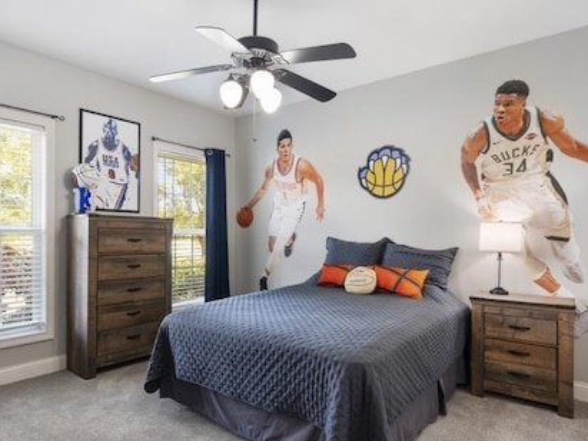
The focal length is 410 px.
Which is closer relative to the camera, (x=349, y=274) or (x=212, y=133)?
(x=349, y=274)

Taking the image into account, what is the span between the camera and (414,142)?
12.5 feet

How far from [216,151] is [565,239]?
340cm

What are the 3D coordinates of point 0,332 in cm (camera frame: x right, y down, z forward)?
(-227, 87, 296)

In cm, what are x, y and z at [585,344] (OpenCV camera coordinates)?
(204, 88, 302)

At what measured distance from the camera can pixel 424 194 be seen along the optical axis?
3.74 meters

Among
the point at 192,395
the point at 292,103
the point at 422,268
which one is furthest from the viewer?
the point at 292,103

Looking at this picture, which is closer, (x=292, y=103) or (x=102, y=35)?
(x=102, y=35)

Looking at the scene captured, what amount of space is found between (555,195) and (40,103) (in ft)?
13.3

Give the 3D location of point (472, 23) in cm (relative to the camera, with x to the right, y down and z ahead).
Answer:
(122, -135, 298)

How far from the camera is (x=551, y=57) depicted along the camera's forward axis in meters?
3.21

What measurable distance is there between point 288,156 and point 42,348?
3.06 meters

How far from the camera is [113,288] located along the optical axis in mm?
3272

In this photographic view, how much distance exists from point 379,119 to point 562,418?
2.74 metres

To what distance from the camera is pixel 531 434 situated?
2411 millimetres

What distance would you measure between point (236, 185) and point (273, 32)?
2365mm

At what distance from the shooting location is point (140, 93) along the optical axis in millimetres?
4013

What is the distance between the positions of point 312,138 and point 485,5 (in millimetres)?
2056

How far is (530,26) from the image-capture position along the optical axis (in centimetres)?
306

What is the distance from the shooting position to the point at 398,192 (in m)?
3.88

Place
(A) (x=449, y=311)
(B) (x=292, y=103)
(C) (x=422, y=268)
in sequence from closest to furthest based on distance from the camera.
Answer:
(A) (x=449, y=311), (C) (x=422, y=268), (B) (x=292, y=103)

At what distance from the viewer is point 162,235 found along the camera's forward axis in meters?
3.69

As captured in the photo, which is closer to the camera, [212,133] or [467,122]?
[467,122]
